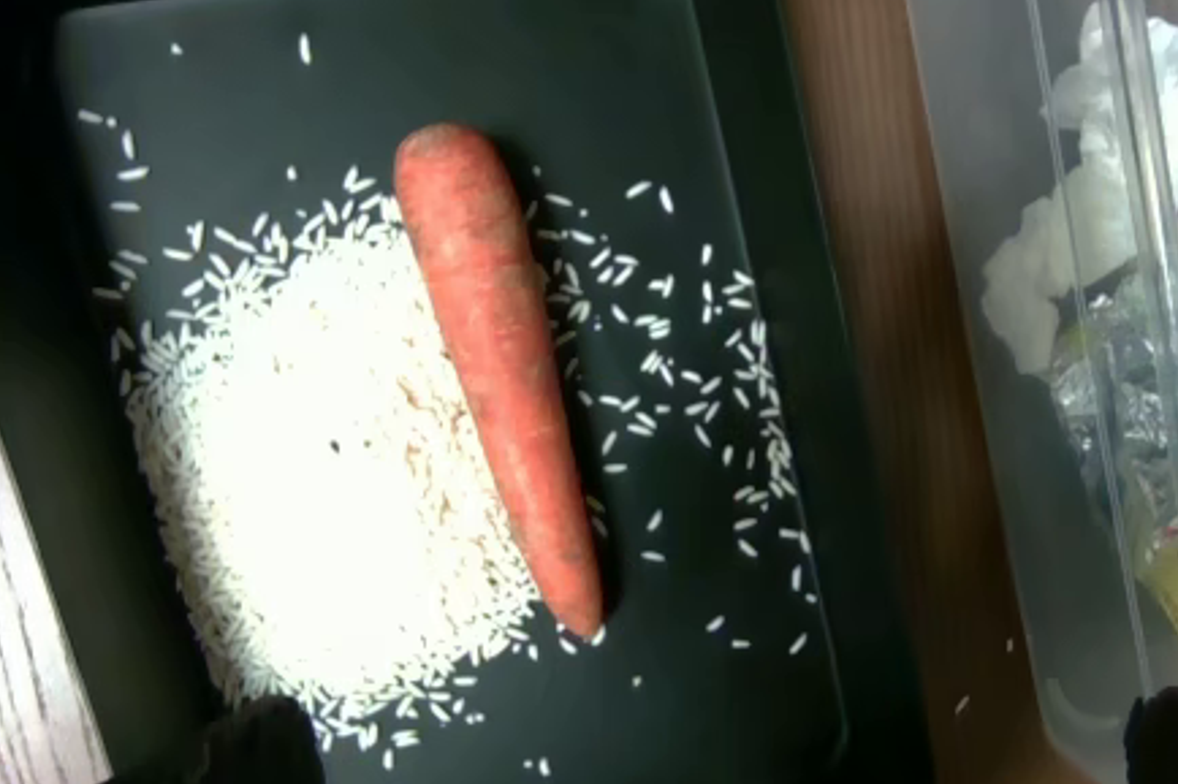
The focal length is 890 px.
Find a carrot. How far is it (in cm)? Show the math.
Pixel: (454, 185)
Endpoints: (432, 126), (599, 625)
Size in pixels = √((599 - 432)² + (625 - 126)²) = 526 px
True size ≈ 13.6 cm
Distance from the camera = focal length · true size / size in pixels = 890 · 13.6 / 526 = 23.0 cm
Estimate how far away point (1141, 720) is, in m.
0.10
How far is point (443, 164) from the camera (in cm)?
21.6
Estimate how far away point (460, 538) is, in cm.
24.1
